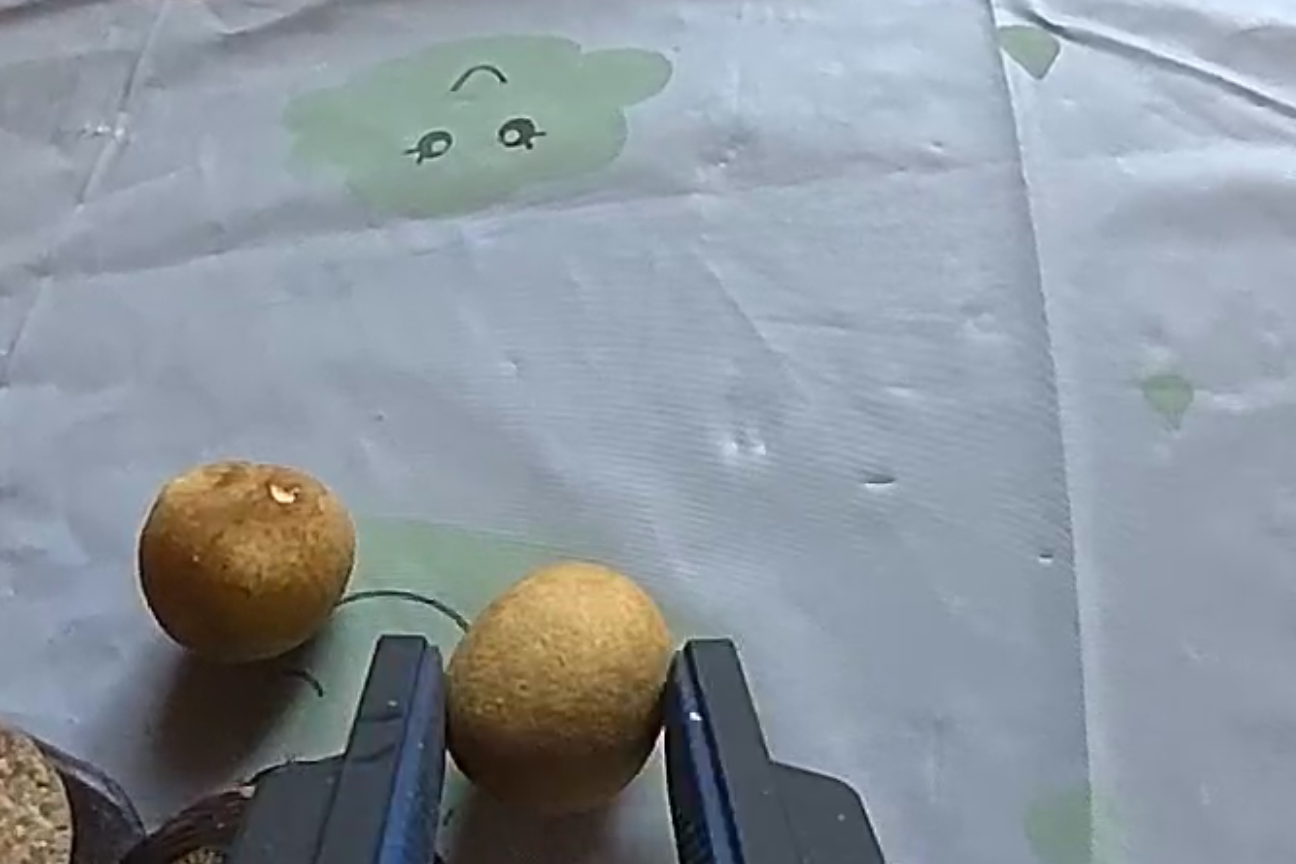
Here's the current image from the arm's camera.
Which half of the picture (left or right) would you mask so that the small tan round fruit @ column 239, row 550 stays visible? Right.
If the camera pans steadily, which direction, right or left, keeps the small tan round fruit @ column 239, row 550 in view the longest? Left.
